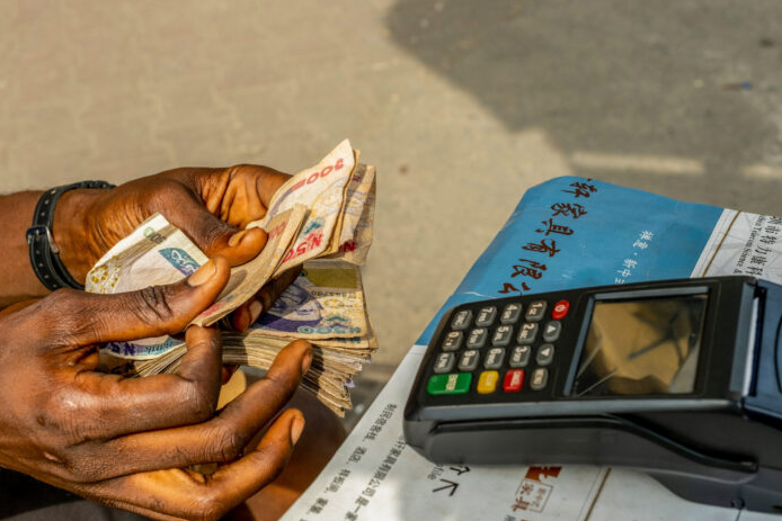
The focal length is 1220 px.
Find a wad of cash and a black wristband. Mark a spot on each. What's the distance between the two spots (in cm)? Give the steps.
Wad of cash: pixel (303, 310), depth: about 57.3 cm
Black wristband: pixel (45, 237), depth: about 64.3 cm
Offset across the image: about 14.6 cm
Depth offset = 64.3 - 57.3 = 7.0 cm
Distance = sqrt(offset across the image^2 + depth offset^2) = sqrt(14.6^2 + 7.0^2) = 16.2 cm
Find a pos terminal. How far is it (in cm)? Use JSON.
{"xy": [651, 388], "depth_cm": 45.1}
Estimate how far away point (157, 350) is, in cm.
55.5
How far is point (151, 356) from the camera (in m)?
0.55
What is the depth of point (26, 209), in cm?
66.2
